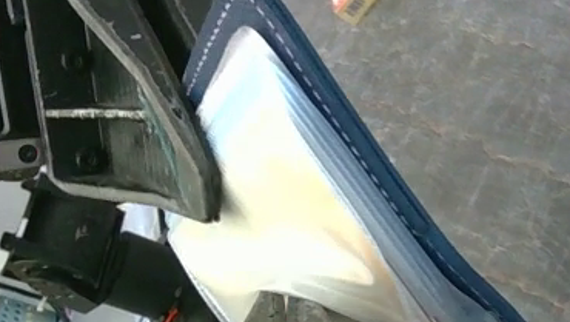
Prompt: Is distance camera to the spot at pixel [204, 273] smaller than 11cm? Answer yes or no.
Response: No

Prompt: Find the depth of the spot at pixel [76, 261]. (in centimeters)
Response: 48.1

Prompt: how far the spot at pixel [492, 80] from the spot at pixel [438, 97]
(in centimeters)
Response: 3.9

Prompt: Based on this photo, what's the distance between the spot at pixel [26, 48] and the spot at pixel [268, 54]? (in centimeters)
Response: 12.1

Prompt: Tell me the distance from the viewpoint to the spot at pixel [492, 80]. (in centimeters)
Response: 34.0

